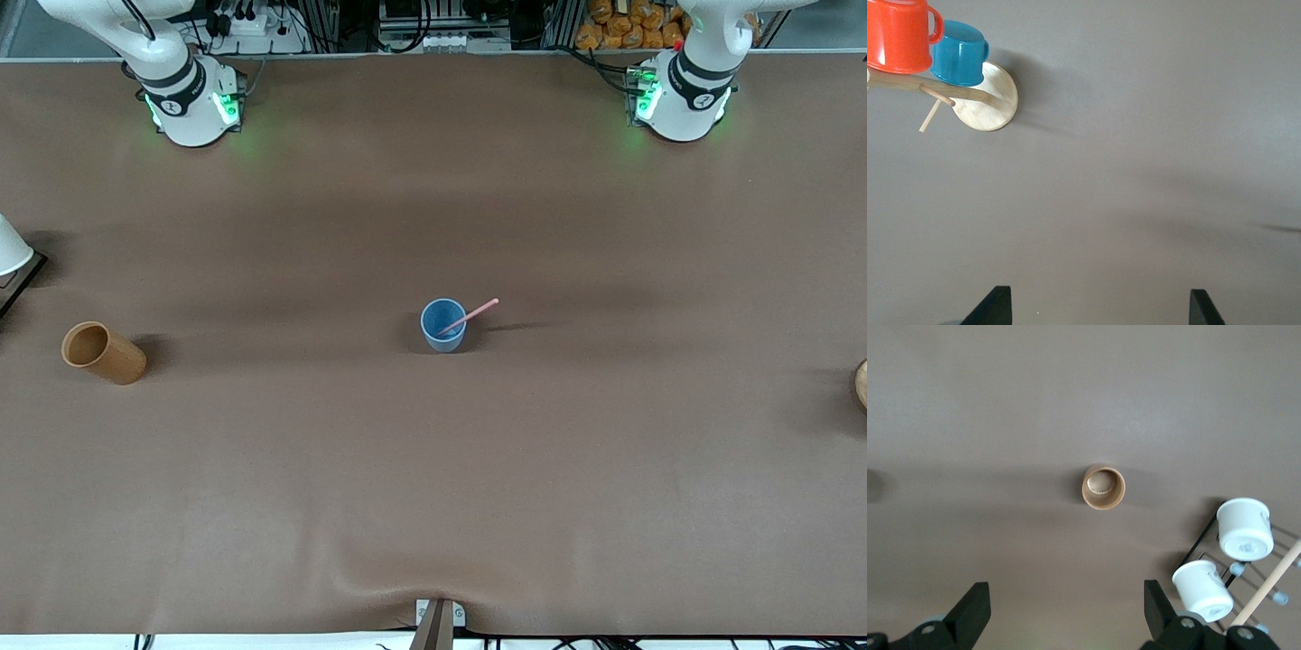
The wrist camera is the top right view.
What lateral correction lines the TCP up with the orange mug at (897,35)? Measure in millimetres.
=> Roughly 216 mm to the left.
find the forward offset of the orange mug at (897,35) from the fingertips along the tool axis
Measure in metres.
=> The orange mug at (897,35): 0.159 m.
